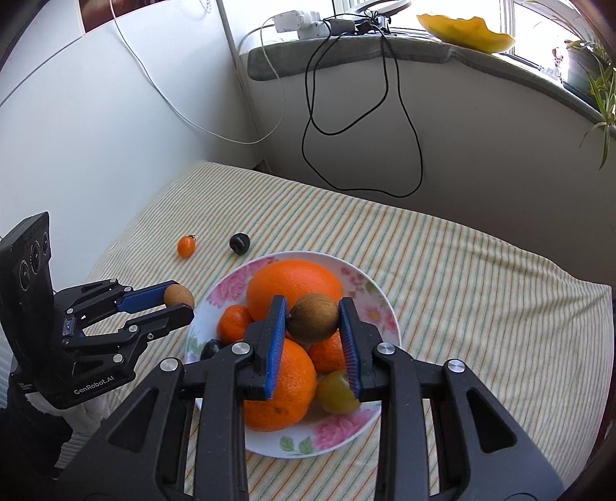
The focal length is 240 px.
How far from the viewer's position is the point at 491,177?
1.067ft

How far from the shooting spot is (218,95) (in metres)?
0.43

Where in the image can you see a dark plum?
(211, 349)

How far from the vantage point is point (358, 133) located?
0.42 m

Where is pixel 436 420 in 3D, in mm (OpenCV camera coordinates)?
(43, 59, 54)

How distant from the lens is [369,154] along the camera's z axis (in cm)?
45.1

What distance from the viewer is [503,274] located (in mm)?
191

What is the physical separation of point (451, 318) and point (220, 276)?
0.25 m

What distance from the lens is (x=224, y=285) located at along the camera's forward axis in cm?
21.2

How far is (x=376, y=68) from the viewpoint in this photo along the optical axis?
30.0 cm

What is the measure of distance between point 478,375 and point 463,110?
0.37 metres

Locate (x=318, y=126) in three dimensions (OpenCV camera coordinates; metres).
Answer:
(0.020, -0.248, 0.457)

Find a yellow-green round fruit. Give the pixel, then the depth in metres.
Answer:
[338,392], 0.125 metres

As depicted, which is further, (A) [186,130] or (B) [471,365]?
(A) [186,130]

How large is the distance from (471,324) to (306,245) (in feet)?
0.63

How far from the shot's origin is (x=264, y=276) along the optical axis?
172 millimetres

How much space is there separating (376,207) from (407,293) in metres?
0.12

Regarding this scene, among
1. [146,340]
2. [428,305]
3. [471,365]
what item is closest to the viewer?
[146,340]

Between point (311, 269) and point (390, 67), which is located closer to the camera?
point (311, 269)
